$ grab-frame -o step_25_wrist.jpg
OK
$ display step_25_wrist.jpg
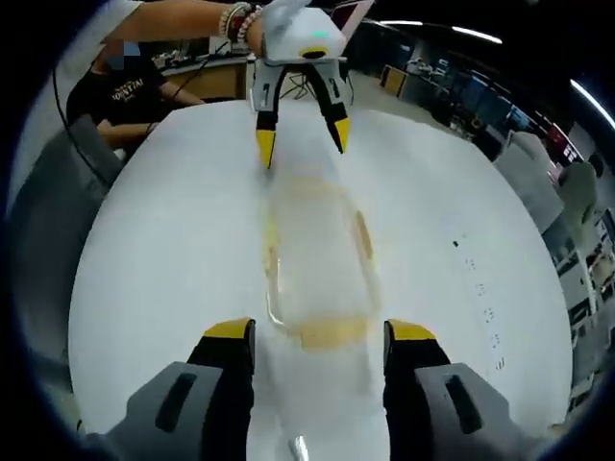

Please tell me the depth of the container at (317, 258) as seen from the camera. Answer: around 21.4 centimetres
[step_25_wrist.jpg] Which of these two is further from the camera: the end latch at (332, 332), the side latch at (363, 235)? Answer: the side latch
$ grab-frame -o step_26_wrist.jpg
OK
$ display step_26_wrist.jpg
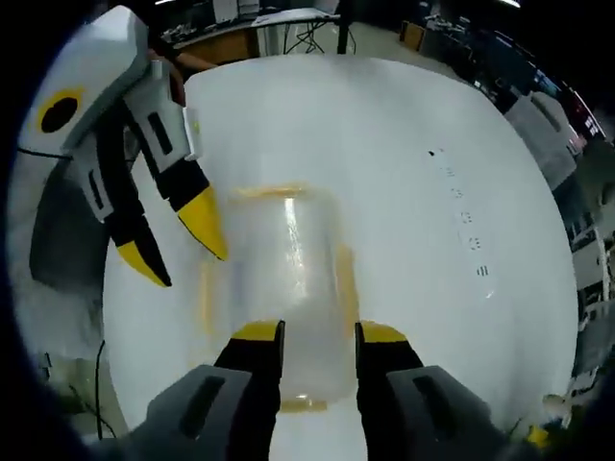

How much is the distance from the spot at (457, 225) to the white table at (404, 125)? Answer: around 21.2 centimetres
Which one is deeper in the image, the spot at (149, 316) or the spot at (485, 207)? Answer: the spot at (485, 207)
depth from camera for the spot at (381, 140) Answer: around 29.8 centimetres
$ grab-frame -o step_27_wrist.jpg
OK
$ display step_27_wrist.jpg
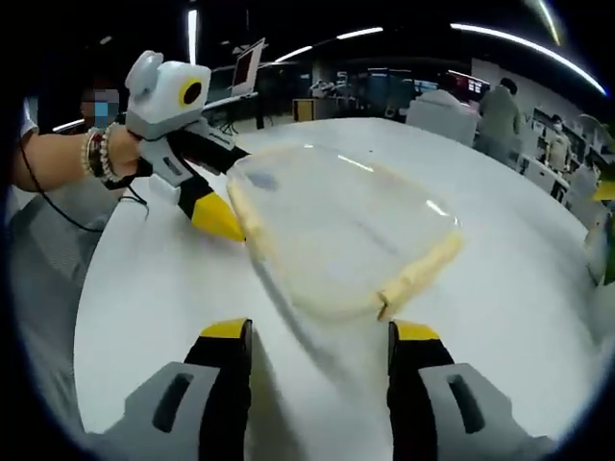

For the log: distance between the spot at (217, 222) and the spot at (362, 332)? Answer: around 13.3 centimetres
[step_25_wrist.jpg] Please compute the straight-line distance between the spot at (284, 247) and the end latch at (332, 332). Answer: around 10.1 centimetres
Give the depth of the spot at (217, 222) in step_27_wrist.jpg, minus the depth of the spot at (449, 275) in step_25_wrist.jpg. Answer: -8.3 centimetres
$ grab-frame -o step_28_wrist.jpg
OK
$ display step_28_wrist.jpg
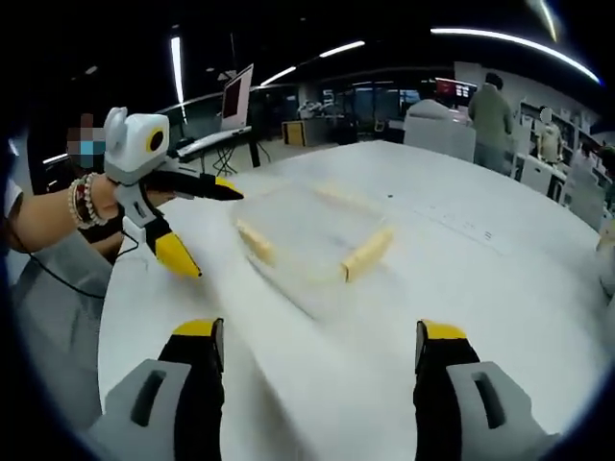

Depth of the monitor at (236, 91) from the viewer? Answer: around 62.5 centimetres
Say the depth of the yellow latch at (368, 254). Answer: around 15.9 centimetres
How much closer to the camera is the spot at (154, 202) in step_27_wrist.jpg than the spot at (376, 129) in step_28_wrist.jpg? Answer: 434.5 centimetres
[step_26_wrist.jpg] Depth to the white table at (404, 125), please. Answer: around 32.1 centimetres
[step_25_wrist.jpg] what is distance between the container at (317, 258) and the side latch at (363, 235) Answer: around 6.7 centimetres
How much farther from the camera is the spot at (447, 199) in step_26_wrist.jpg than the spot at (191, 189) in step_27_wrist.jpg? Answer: 12.6 centimetres
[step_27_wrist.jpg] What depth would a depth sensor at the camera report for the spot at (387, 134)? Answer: around 59.6 centimetres
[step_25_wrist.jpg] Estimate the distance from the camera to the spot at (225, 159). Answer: around 29.0 centimetres
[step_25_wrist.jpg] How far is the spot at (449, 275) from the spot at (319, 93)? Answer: around 28.3 centimetres
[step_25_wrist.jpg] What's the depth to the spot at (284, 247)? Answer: around 21.6 centimetres
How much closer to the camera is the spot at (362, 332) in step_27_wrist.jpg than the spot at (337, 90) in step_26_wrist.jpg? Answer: 23.5 centimetres
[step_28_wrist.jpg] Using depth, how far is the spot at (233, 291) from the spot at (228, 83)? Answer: around 96.4 centimetres
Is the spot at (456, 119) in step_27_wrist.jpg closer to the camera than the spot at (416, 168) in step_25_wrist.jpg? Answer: nope
